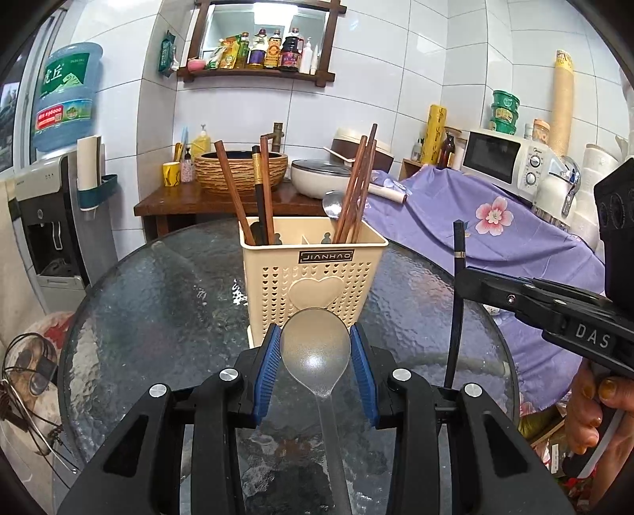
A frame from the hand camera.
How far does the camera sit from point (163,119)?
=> The camera is 0.783 m from point (163,119).
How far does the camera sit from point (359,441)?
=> The camera is 0.200 m from point (359,441).
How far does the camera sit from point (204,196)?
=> The camera is 0.811 m from point (204,196).
